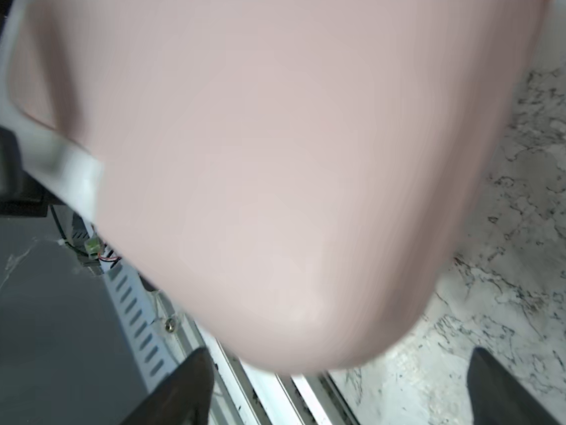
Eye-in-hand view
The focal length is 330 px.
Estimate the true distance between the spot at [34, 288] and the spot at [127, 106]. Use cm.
Close to 40.5 cm.
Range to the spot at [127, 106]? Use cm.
Somewhere near 8.2 cm.
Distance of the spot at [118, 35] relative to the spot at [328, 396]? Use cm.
About 21.0 cm, straight-line.
